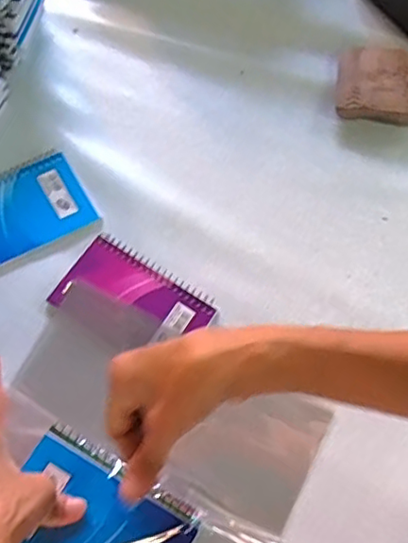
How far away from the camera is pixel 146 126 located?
2.075ft

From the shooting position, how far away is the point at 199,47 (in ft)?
2.272

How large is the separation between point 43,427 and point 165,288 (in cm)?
16.3

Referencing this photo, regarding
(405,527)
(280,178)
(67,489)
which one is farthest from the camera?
(280,178)

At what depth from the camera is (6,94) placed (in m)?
0.628

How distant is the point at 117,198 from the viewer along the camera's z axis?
586mm

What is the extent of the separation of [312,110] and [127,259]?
26.0 centimetres

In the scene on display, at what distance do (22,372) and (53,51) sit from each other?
362 mm

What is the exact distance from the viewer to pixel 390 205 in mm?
614

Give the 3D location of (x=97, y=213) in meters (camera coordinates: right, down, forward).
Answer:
(-0.102, -0.054, 0.577)

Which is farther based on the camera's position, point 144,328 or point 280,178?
point 280,178

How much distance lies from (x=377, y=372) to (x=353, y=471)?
21.1cm

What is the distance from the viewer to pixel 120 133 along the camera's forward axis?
0.622 m

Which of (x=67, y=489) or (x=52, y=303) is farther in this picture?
(x=52, y=303)

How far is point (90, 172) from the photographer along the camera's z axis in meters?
0.596

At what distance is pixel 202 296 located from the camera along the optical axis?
54.7cm

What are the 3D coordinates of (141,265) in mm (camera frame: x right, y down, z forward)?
(-58, -4, 553)

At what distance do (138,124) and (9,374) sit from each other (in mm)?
288

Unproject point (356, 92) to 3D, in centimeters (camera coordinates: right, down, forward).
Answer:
(15.3, -17.9, 63.4)

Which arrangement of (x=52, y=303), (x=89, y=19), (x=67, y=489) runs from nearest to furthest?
(x=67, y=489)
(x=52, y=303)
(x=89, y=19)

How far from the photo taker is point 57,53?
668 mm

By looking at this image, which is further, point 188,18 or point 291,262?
point 188,18

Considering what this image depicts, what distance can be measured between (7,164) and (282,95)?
0.296 meters
